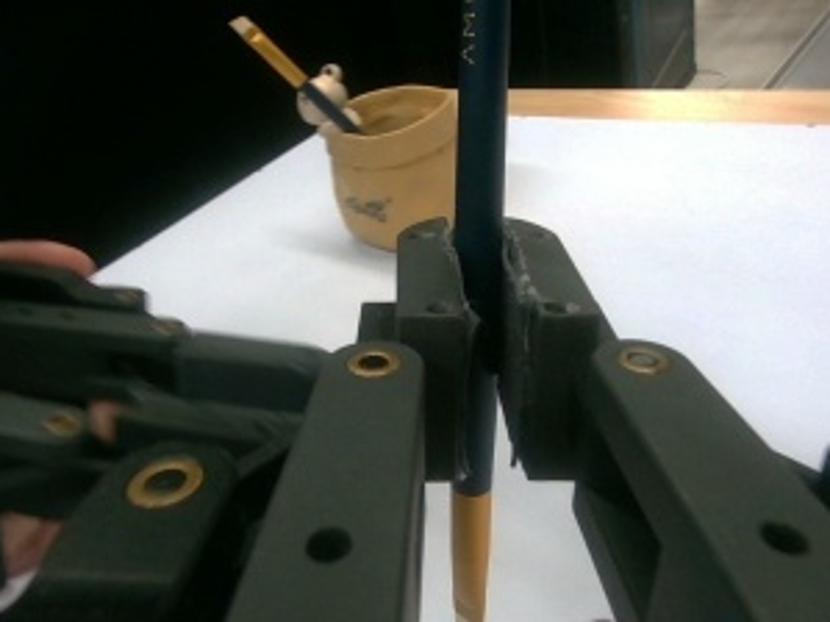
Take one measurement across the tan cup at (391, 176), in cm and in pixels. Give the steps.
Real size ~ 9.4 cm
Endpoints: (391, 90), (391, 248)
Apparent size = 248 - 90 = 158 px
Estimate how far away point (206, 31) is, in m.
1.05
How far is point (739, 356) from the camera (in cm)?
23.3
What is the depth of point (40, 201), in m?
0.93
